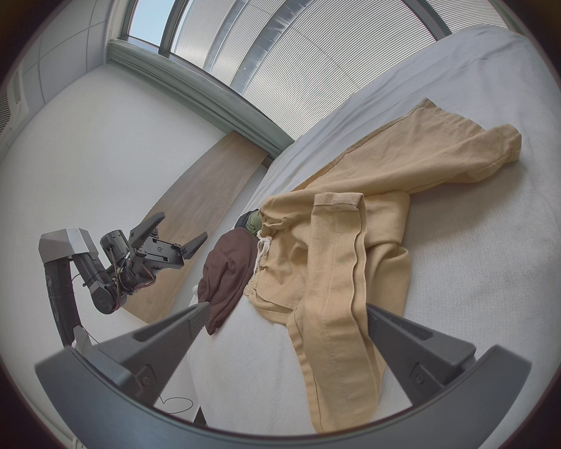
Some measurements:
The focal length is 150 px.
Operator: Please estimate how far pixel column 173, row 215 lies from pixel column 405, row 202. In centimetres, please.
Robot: 102.3
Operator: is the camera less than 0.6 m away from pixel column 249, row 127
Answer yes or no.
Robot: No
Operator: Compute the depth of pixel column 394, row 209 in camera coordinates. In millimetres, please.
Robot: 118
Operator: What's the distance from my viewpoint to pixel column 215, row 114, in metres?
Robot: 1.088
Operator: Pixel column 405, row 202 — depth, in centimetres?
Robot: 11.7
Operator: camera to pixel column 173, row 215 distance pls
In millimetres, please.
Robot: 812
